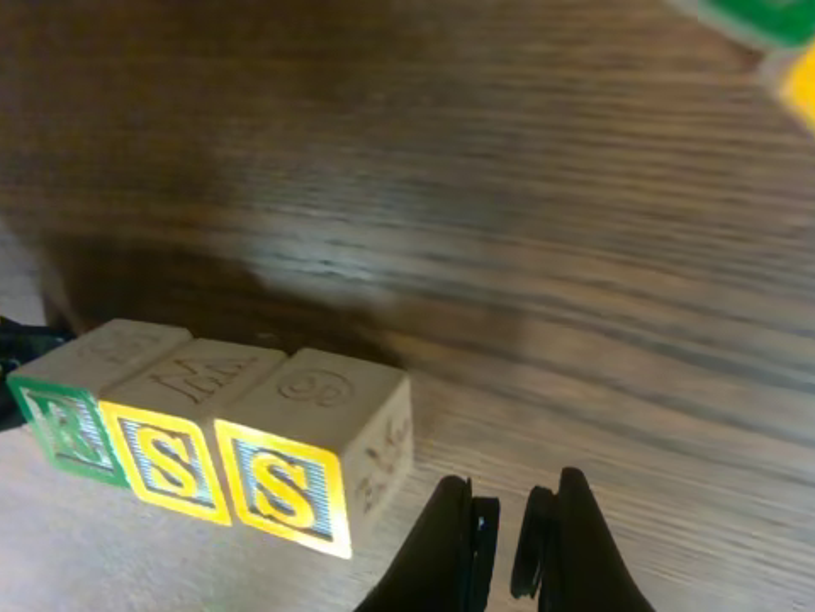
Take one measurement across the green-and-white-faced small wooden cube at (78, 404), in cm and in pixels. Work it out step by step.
Actual span ≈ 3.8 cm
Opposite edges: (54, 462), (115, 320)
Apparent span = √((115 − 54)² + (462 − 320)²) = 155 px
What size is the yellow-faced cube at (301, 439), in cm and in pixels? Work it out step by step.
Actual span ≈ 4.5 cm
Opposite edges: (224, 412), (405, 476)
Apparent span = √((405 − 224)² + (476 − 412)²) = 192 px
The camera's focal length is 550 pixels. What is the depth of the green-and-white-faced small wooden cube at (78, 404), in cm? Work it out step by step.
Depth = focal length × actual span / apparent span = 550 × 3.8 / 155 = 13.5 cm
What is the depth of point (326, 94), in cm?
10.7
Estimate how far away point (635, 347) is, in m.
0.107
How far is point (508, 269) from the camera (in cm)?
11.0
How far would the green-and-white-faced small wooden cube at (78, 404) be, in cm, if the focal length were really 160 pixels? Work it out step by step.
Depth = focal length × actual span / apparent span = 160 × 3.8 / 155 = 3.9 cm
